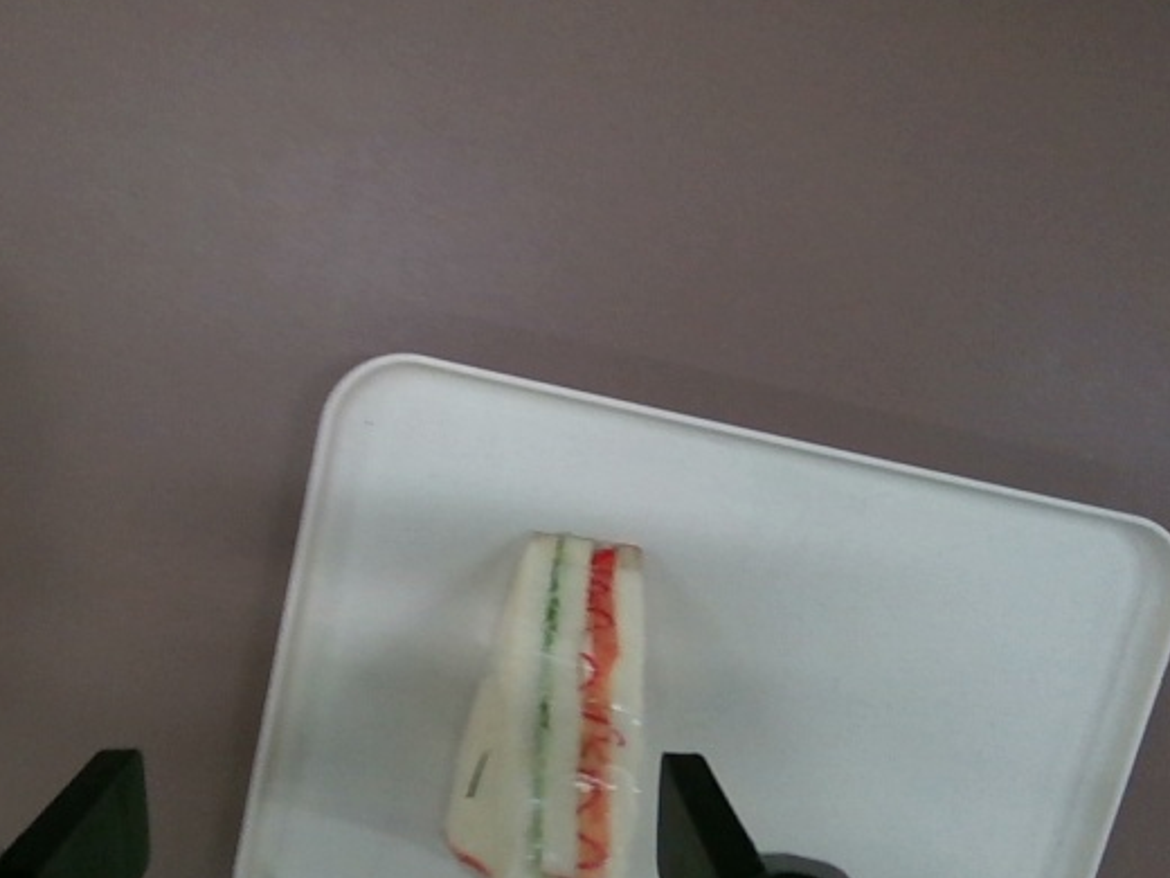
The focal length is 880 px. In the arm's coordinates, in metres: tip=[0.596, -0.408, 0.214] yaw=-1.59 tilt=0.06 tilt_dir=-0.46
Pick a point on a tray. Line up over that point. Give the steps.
Tray: pixel (910, 663)
Going straight down, the gripper lands at: (430, 554)
Gap right in the picture ≈ 0.210 m
Gap up in the picture ≈ -0.053 m
Picture right, in the arm's axes = (cos(yaw), sin(yaw)) = (cos(-1.59), sin(-1.59)) = (-0.019, -1.000)
Picture up, in the arm's axes = (-sin(yaw), cos(yaw)) = (1.000, -0.019)
Move = gap right · picture right + gap up · picture up = 0.210 · (-0.019, -1.000) + (-0.053) · (1.000, -0.019) = (-0.057, -0.209) m
Goal = tip + move = (0.596, -0.408) + (-0.057, -0.209) = (0.539, -0.617) m
Distance to move = √((-0.057)² + (-0.209)²) = 0.217 m
Lined up before moving (within 0.02 m)? 0.217 ≥ 0.02, so no
